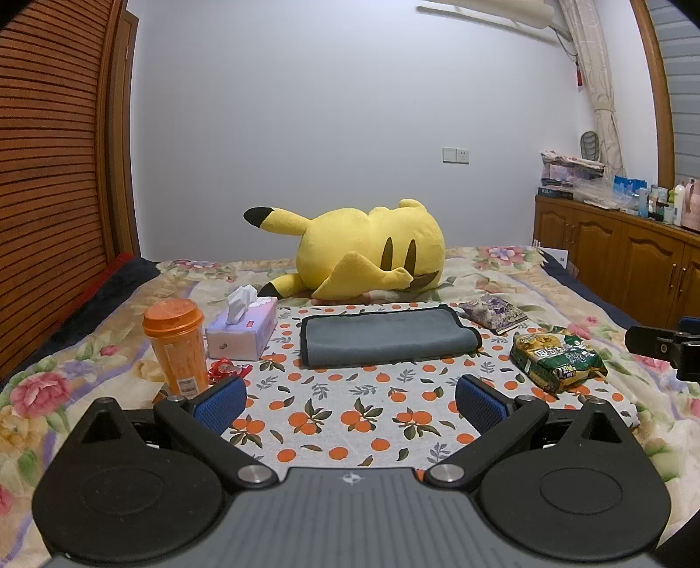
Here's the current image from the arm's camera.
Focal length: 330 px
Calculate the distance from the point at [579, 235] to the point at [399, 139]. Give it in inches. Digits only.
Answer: 45.1
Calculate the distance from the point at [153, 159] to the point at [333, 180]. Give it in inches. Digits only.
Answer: 44.2
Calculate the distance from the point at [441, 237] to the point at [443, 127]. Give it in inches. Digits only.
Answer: 49.0
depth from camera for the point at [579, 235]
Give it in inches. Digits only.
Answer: 57.0
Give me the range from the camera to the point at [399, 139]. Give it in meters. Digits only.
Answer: 1.667
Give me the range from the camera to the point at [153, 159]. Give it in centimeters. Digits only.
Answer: 155.5
